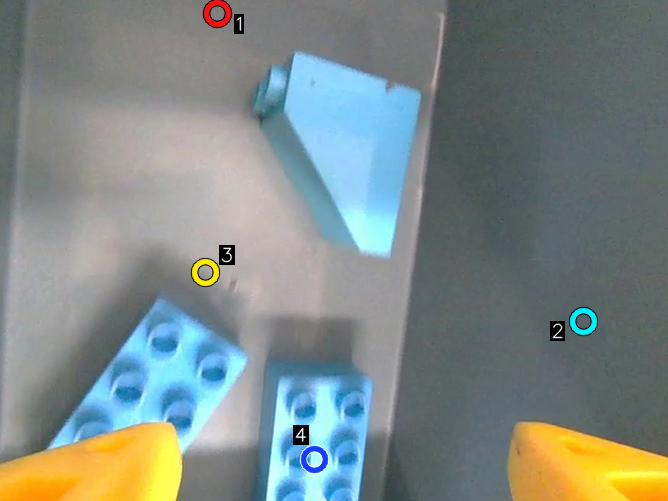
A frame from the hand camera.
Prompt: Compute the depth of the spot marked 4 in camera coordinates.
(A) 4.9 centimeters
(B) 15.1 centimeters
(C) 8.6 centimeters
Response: (B)

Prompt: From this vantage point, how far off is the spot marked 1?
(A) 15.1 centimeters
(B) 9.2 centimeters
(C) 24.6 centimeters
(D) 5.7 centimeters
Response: (A)

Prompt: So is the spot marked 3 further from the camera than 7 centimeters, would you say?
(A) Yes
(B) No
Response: (A)

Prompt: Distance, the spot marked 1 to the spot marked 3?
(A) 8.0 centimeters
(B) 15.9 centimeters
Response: (A)

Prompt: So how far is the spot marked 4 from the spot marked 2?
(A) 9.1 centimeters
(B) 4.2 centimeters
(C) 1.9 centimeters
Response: (A)

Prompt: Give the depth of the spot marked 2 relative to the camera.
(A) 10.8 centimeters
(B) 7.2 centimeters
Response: (A)

